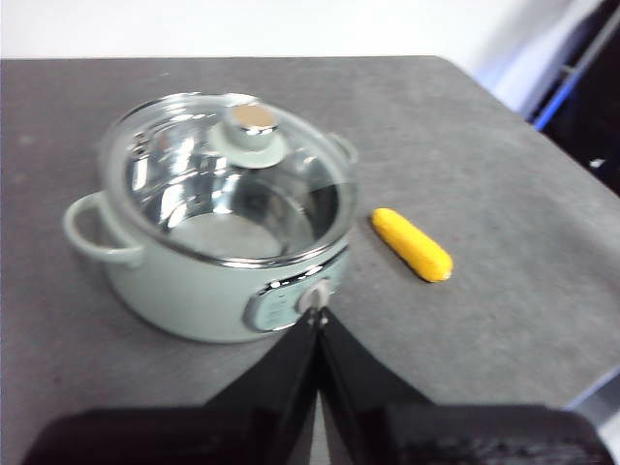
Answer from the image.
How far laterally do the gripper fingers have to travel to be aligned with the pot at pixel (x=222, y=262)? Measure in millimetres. left by 73
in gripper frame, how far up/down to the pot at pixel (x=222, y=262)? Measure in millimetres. down by 68
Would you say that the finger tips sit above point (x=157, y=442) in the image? yep
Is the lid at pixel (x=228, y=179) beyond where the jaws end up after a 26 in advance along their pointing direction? nope
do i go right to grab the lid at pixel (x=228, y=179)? nope
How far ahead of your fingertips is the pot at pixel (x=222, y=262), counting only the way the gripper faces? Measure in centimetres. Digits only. 19.4
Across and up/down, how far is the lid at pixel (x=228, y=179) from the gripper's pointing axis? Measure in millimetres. left by 102 and down by 47
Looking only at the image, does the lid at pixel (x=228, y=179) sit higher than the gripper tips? yep
